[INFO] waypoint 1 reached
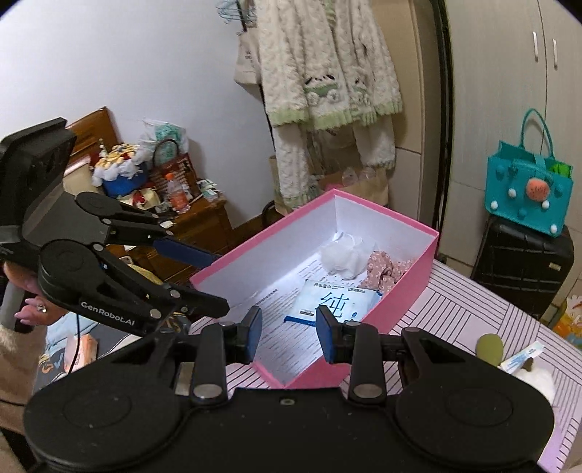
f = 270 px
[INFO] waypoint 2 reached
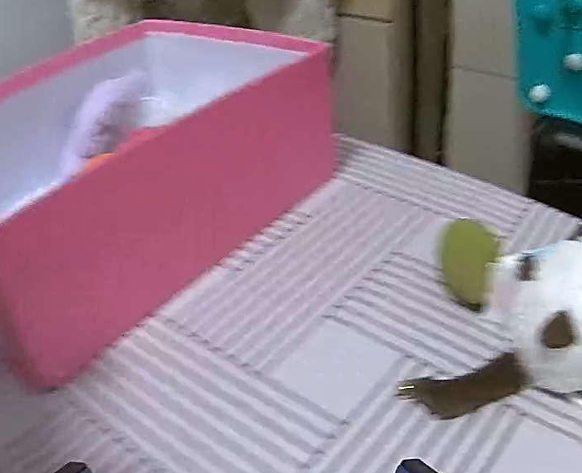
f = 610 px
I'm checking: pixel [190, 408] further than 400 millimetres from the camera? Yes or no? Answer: No.
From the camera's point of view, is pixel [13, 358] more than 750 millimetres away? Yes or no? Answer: No.
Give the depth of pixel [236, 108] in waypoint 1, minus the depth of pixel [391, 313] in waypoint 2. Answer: 942 millimetres.
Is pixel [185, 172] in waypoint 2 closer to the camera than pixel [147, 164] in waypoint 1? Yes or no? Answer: Yes.
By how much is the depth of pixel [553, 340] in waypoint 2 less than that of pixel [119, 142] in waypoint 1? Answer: 758 millimetres.
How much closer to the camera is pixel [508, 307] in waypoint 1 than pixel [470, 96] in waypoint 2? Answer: 819 millimetres.
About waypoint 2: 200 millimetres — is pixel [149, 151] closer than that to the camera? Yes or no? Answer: No.
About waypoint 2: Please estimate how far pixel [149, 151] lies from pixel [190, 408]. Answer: About 139 millimetres.
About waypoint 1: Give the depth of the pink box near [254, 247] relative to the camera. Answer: About 399 millimetres.
